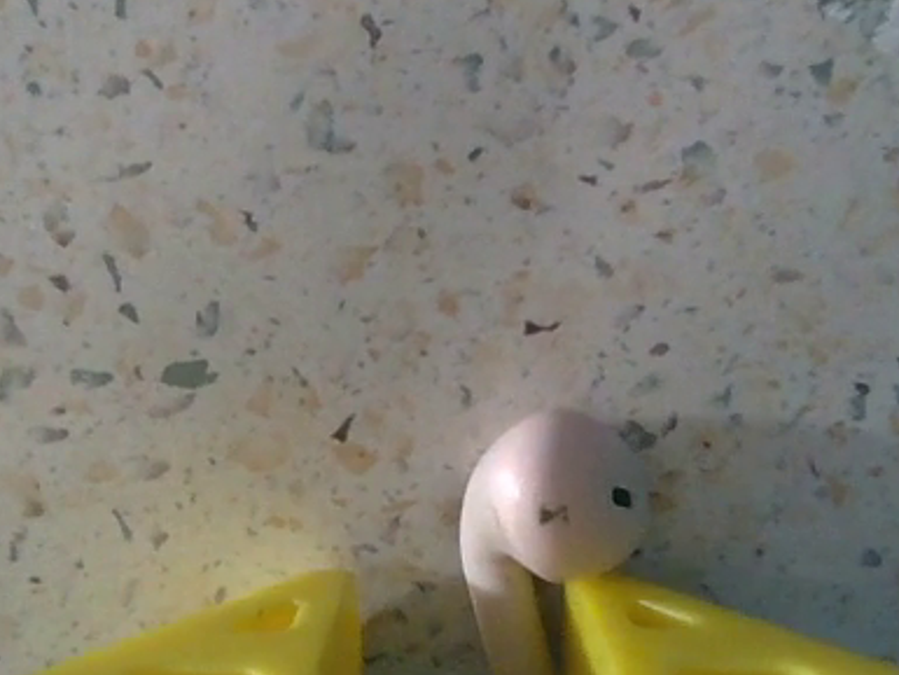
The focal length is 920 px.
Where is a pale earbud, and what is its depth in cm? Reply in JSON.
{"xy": [556, 496], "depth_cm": 8.4}
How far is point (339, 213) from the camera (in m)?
0.087
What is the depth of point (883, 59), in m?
0.085
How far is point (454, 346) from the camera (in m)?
0.089
